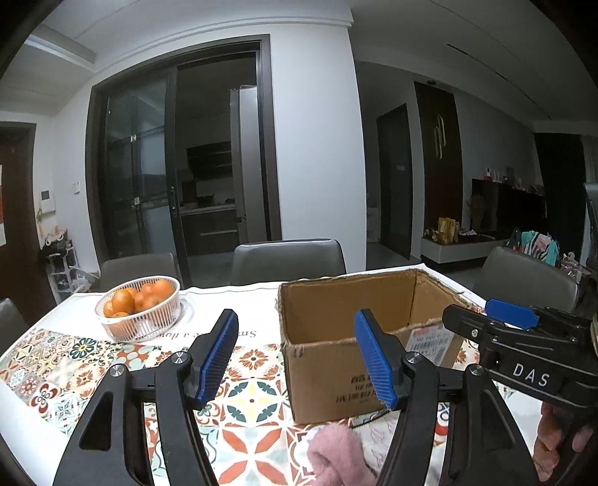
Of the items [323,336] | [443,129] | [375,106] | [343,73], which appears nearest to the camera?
[323,336]

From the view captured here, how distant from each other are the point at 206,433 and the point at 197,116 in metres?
3.741

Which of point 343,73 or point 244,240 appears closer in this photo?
point 343,73

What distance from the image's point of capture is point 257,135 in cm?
141.1

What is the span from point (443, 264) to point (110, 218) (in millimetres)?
3315

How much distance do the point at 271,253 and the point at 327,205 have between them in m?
0.845

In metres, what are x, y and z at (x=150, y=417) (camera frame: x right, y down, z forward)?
(-0.223, 0.249, 0.231)

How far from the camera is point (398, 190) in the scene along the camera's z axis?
295.1 cm

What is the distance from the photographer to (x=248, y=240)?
171.4 cm

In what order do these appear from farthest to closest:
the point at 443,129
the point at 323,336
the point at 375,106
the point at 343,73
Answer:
the point at 375,106, the point at 443,129, the point at 343,73, the point at 323,336

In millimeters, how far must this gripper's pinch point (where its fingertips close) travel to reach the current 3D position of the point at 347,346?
101

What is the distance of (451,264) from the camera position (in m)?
2.232

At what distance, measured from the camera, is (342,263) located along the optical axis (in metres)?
0.743

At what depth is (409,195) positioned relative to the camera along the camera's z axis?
2680 millimetres

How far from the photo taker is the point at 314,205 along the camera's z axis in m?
1.468

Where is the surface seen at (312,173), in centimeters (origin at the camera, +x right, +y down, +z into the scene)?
(10.4, -51.8, 140.6)

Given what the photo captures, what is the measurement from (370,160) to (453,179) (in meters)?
1.469

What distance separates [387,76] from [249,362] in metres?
3.009

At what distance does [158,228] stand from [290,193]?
3.383 ft

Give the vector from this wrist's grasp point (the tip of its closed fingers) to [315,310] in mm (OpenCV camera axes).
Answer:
(30, 52, 219)

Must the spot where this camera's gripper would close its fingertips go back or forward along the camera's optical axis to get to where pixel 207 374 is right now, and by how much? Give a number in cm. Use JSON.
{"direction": "back", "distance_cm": 5.7}

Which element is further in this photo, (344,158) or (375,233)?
(375,233)

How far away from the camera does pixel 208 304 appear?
591mm

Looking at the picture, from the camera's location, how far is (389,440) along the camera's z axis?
0.579 ft

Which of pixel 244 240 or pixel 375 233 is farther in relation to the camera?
pixel 375 233

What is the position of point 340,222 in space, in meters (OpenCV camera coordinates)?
(0.295, -0.210, 1.519)

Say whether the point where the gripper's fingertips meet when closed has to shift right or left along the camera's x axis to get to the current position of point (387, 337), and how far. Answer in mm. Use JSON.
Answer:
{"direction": "right", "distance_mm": 40}
